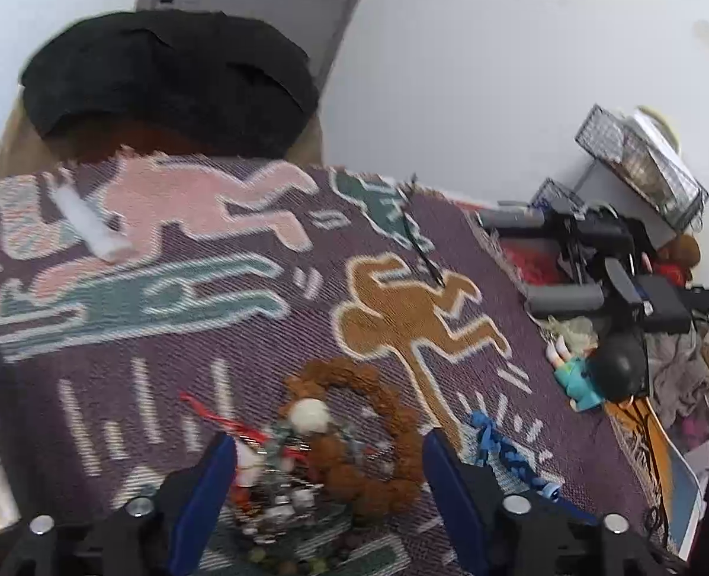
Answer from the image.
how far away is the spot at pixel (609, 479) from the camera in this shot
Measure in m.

About 0.251 metres.

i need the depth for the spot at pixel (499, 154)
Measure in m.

About 0.884 metres.

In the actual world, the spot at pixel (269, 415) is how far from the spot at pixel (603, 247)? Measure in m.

About 0.453 metres.

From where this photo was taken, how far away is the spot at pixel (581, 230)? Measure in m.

About 0.404 metres.

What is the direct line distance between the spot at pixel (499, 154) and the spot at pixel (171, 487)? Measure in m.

About 1.010 metres.

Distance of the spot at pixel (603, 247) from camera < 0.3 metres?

No.

